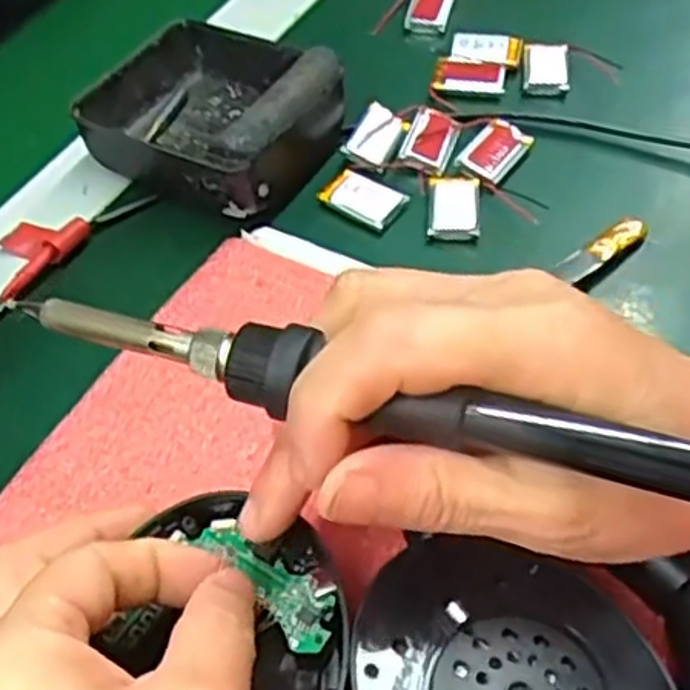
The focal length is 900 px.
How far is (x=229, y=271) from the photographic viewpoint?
1.115 feet

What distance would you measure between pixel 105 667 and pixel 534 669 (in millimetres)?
102

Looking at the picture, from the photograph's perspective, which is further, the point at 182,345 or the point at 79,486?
the point at 79,486

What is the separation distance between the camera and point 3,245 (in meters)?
0.363

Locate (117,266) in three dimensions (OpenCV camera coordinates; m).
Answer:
(-0.090, -0.031, 0.356)

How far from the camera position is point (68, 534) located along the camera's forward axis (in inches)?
9.42

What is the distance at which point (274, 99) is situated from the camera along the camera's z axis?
346mm

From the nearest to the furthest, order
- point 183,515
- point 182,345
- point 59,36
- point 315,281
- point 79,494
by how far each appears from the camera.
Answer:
1. point 182,345
2. point 183,515
3. point 79,494
4. point 315,281
5. point 59,36

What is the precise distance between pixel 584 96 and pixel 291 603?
26.2cm

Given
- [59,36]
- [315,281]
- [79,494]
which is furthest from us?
[59,36]

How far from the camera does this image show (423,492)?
0.197 metres

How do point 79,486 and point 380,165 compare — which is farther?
point 380,165

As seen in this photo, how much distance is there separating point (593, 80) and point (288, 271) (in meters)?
0.166

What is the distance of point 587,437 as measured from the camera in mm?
194

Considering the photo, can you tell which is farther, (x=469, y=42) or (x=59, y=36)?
(x=59, y=36)

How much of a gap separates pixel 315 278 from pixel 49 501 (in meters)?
0.123

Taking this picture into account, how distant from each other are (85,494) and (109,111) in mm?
181

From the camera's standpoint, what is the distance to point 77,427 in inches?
11.81

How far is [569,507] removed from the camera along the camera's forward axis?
0.201 meters

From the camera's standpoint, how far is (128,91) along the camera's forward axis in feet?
1.295

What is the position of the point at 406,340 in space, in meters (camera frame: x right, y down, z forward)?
(0.013, -0.001, 0.189)

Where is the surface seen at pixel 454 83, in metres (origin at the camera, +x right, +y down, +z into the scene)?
(0.048, -0.115, 0.404)

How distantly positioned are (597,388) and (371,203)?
182 millimetres
